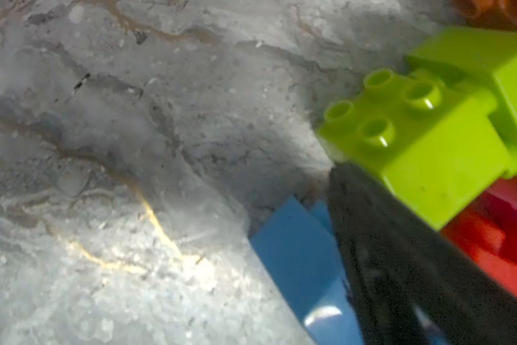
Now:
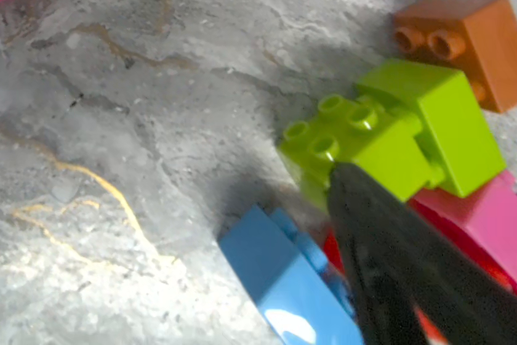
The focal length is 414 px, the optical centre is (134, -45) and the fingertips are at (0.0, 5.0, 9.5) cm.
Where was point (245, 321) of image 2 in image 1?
[282, 328]
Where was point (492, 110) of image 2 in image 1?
out of view
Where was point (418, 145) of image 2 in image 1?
[493, 126]
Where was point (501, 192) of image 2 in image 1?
out of view
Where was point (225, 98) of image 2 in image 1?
[254, 75]
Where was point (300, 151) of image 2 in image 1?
[345, 135]
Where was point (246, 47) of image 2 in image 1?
[277, 16]
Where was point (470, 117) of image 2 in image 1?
out of view
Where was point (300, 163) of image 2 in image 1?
[344, 149]
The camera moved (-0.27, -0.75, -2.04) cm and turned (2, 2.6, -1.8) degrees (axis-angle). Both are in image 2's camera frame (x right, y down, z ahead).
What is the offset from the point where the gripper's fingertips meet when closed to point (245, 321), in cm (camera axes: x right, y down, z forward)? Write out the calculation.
Same point in image 1: (282, 328)
Lens distortion: small
With the camera's turn undone = (282, 328) rotated by (-2, -2.6, 1.8) degrees = (253, 354)
Shift in y = 354 - 321 = 33 px
Pixels from centre = 354 - (-45) = 399 px
Depth = (focal length × move down - pixels from centre × move ahead) / shift = (414 × (-0.75) - 399 × (-2.04)) / 33 = (-310.5 - (-813.96)) / 33 = 503.46 / 33 = 15.3 cm
Right of the camera ≈ 4.2 cm
Down from the camera ≈ 12.7 cm
From the fingertips = (right, down, depth) - fingertips = (4.2, 12.7, 15.3) - (0.0, 5.0, 9.5) = (4.2, 7.7, 5.8) cm
Between the fingers? no
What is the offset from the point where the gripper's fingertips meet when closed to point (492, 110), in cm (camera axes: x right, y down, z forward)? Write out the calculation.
Same point in image 1: out of view, so can't triangulate
Depth ≈ 13.6 cm
Right of the camera ≈ 11.8 cm
Down from the camera ≈ 4.8 cm
From the fingertips = (right, down, depth) - fingertips = (11.8, 4.8, 13.6) - (0.0, 5.0, 9.5) = (11.8, -0.2, 4.1) cm
Between the fingers? no
